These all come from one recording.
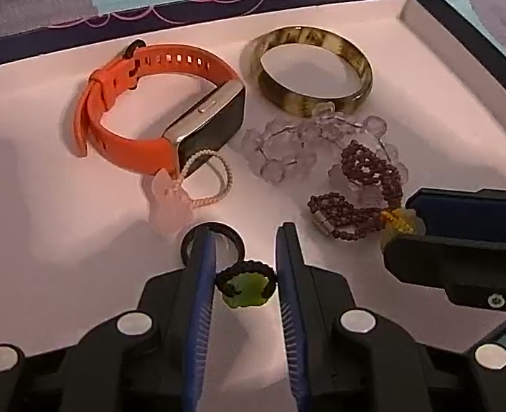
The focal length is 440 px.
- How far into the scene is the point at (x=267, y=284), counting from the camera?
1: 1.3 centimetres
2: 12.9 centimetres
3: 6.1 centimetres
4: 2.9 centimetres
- 2: 12.9 centimetres
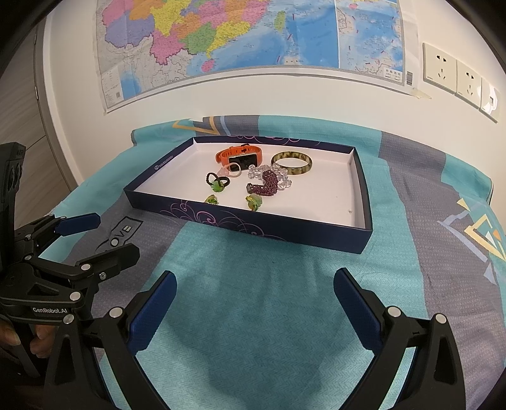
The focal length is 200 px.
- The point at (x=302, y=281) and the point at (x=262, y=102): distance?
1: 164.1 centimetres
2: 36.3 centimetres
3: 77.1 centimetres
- 2: 36.3 centimetres
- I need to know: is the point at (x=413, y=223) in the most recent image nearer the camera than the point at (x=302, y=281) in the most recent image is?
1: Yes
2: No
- 2: No
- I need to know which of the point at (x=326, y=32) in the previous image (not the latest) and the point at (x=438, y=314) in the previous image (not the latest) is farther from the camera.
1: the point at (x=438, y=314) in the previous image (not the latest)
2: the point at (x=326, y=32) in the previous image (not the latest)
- 2: the point at (x=326, y=32) in the previous image (not the latest)
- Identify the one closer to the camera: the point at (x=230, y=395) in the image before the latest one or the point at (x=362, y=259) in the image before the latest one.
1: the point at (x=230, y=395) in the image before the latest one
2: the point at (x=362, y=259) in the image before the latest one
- 1: the point at (x=230, y=395) in the image before the latest one
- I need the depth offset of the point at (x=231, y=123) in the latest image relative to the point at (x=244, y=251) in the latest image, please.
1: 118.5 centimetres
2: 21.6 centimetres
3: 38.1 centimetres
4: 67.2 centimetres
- 2: 21.6 centimetres
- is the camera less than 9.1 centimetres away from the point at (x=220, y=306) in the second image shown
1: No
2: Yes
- 1: No
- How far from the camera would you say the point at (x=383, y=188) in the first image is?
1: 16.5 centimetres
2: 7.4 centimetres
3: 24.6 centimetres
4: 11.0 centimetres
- 1: 16.5 centimetres
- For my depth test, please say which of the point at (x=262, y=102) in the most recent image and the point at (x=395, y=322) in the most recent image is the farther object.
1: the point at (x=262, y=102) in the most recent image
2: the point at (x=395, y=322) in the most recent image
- 1: the point at (x=262, y=102) in the most recent image
